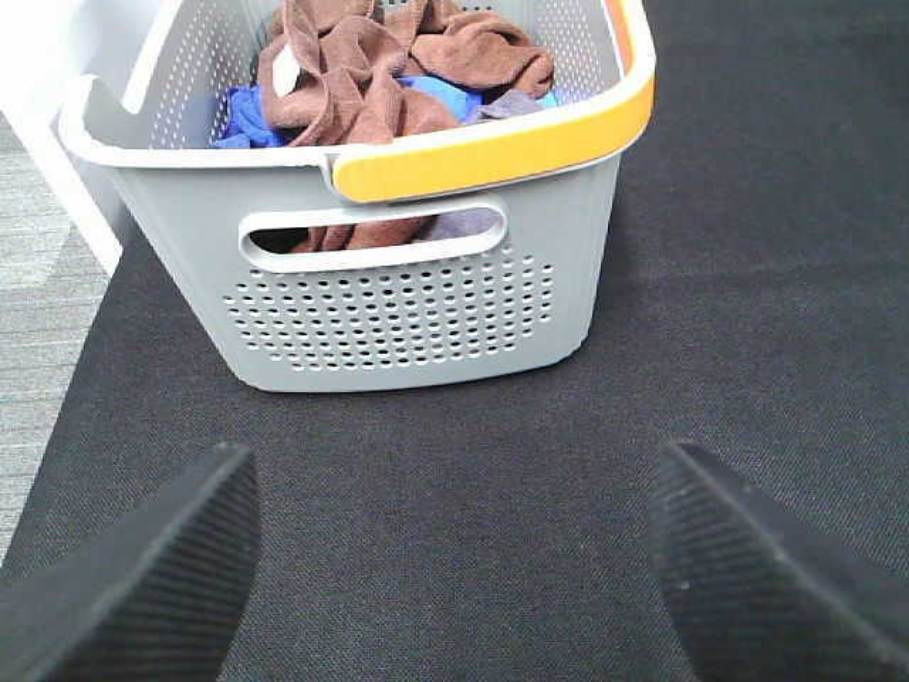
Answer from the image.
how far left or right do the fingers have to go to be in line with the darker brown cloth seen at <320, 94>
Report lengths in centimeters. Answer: Left by 7.5 cm.
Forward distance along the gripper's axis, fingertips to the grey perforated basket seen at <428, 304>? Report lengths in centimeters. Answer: ~23.5 cm.
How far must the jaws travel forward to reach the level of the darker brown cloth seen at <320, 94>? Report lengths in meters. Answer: ~0.346 m.
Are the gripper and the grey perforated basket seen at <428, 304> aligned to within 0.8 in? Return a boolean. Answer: False
